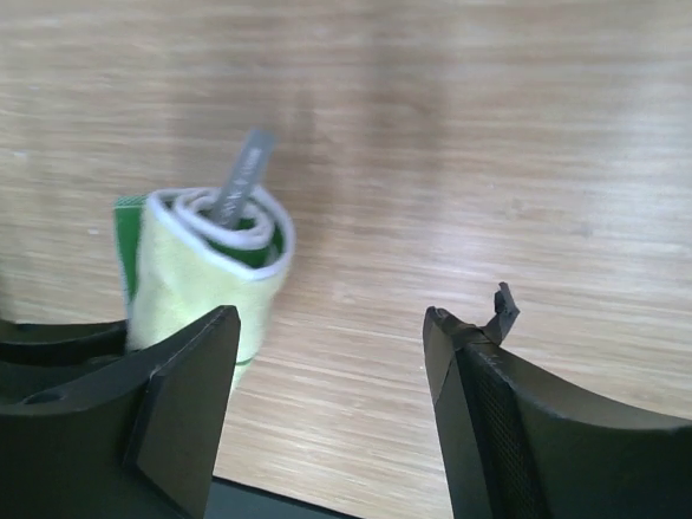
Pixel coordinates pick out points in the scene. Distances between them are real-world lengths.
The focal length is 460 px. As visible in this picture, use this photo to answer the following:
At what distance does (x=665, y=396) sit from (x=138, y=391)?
0.277m

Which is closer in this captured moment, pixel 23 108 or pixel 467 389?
pixel 467 389

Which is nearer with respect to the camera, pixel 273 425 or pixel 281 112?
pixel 281 112

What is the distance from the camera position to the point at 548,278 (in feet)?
0.816

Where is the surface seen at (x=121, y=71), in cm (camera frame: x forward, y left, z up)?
(28.0, 13.9, 11.6)

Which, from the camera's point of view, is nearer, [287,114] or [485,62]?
[485,62]

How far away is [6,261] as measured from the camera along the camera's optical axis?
37.4 centimetres

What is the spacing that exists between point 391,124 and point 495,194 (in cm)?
6.5

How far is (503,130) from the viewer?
0.230m

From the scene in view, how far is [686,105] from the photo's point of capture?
0.205 m

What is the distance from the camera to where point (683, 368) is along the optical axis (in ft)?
0.802

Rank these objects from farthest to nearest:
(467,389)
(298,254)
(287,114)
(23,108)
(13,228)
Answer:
(13,228), (23,108), (298,254), (287,114), (467,389)

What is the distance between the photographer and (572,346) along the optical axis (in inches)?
10.17

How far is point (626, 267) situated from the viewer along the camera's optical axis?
9.26 inches

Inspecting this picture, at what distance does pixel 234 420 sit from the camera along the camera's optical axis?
35.9 centimetres

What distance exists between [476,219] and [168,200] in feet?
0.509

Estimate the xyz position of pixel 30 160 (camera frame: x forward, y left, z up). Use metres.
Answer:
(0.327, 0.228, 0.072)

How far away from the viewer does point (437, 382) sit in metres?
0.136

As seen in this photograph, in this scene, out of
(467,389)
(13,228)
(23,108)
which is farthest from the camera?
(13,228)

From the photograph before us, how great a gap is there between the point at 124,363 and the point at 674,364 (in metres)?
0.268

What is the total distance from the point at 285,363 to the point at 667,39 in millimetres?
275

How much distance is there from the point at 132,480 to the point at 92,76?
290mm

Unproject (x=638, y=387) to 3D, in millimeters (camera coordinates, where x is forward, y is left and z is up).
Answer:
(255, -161, -70)
